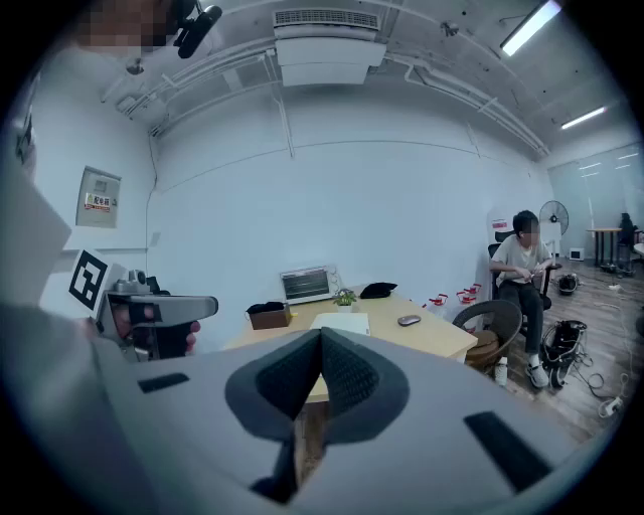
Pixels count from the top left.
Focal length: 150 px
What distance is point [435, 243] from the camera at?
approximately 1.33 m
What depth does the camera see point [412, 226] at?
approximately 1.31 m
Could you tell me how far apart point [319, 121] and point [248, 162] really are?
approximately 0.83 m
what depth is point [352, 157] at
approximately 1.27 m
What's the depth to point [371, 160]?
approximately 1.28 m
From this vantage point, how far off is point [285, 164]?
approximately 1.25 m
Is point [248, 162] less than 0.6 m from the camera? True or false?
false
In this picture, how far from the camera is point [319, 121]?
approximately 1.24 m
